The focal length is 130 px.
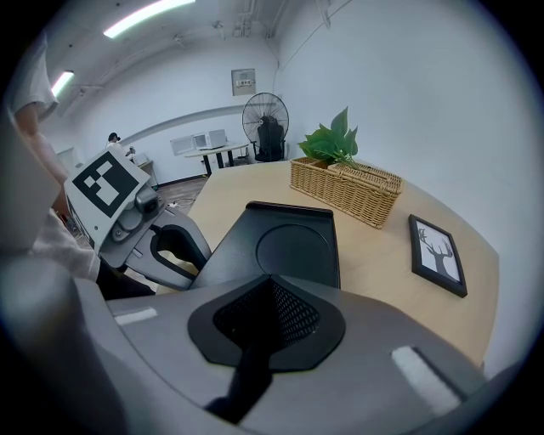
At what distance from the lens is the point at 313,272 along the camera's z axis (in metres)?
0.117

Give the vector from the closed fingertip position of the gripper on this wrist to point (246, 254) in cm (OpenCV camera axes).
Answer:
(-2.3, -0.7, 3.2)

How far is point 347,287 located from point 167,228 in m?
0.259

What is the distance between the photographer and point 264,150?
6.741 ft

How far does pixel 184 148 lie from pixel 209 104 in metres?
1.208

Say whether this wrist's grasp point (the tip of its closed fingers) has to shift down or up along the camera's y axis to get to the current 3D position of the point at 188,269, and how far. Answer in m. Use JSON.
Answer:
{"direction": "down", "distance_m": 0.046}

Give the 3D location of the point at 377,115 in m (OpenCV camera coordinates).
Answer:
(0.644, -0.601, 0.541)

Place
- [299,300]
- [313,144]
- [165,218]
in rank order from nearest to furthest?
[299,300]
[165,218]
[313,144]

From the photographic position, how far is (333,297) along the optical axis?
2.75 inches

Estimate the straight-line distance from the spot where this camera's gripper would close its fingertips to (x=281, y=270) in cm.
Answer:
2.1

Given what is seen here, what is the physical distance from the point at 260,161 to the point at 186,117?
183.2 cm

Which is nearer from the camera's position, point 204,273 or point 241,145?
point 204,273

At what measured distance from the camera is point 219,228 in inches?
10.98

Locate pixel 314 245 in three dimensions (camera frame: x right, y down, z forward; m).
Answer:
(0.049, 0.038, 0.143)

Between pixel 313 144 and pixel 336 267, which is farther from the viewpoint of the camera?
pixel 313 144

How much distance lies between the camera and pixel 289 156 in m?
2.250

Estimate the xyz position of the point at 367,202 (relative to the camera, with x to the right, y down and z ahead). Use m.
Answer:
(0.209, -0.024, 0.247)

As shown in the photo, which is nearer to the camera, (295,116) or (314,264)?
(314,264)

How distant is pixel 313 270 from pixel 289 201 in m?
0.257

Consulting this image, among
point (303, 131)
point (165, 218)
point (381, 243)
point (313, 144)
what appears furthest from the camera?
point (303, 131)

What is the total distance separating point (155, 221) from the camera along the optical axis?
126mm

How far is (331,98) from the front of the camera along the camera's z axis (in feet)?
2.829

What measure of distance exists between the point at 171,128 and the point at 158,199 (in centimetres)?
323.7

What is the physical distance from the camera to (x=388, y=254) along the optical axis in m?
0.191

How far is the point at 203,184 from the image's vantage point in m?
2.442

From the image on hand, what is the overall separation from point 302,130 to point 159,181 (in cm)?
332.5

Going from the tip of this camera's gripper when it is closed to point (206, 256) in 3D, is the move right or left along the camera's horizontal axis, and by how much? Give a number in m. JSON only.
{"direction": "left", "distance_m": 0.083}
